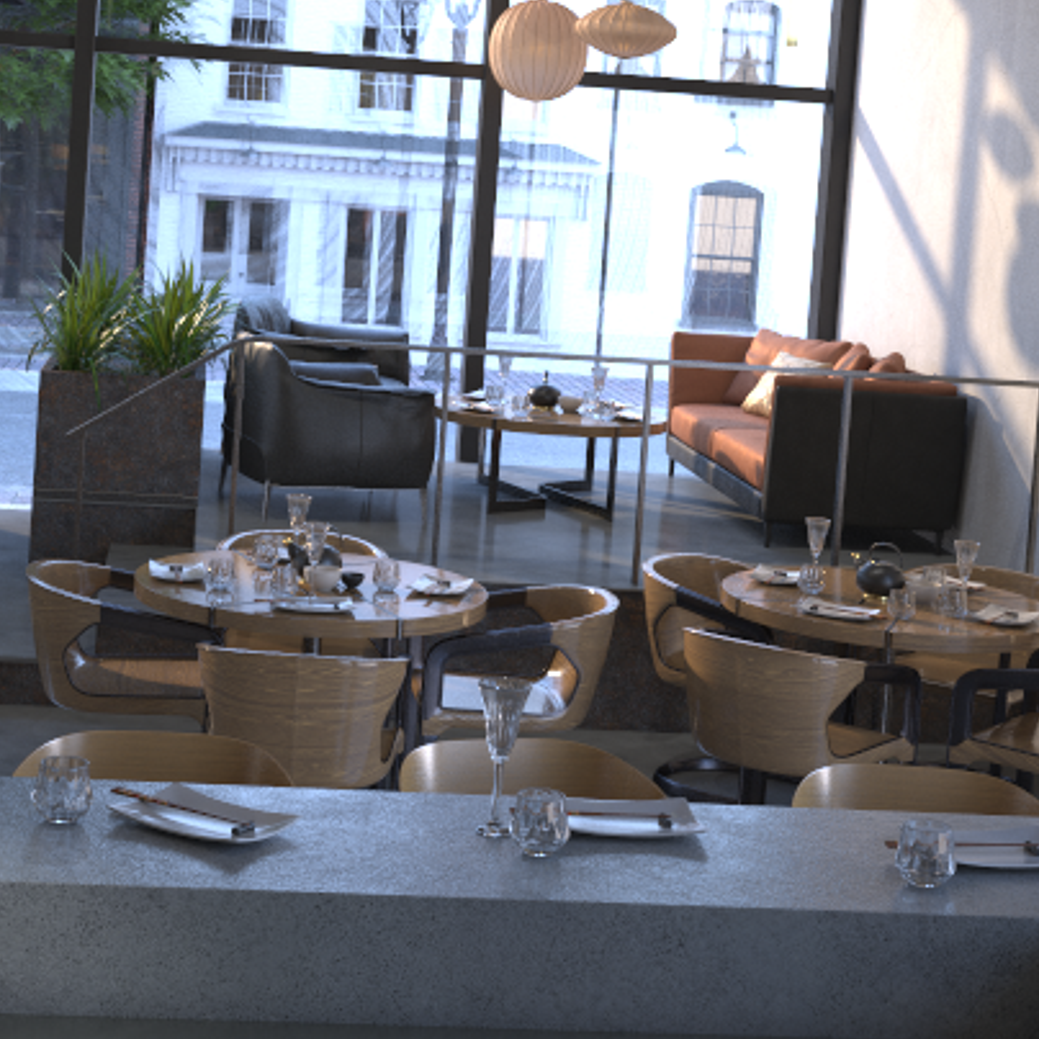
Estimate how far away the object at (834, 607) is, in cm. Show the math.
Edges: (797, 604), (882, 616)
True size: about 26.9 cm
Size in pixels = sqrt((882 - 797)^2 + (616 - 604)^2) = 86 px
Focal length: about 2280 px
Depth = focal length * true size / size in pixels = 2280 * 26.9 / 86 = 713.2 cm
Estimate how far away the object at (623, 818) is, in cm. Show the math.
Edges: (567, 823), (700, 823)
True size: about 20.4 cm
Size in pixels = 700 - 567 = 133 px
Depth = focal length * true size / size in pixels = 2280 * 20.4 / 133 = 349.7 cm
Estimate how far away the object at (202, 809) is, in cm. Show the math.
Edges: (110, 790), (279, 833)
True size: about 25.9 cm
Size in pixels = sqrt((279 - 110)^2 + (833 - 790)^2) = 174 px
Depth = focal length * true size / size in pixels = 2280 * 25.9 / 174 = 339.4 cm
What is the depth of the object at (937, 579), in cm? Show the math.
Edges: (906, 591), (989, 584)
True size: about 28.3 cm
Size in pixels = sqrt((989 - 906)^2 + (591 - 584)^2) = 83 px
Depth = focal length * true size / size in pixels = 2280 * 28.3 / 83 = 777.4 cm
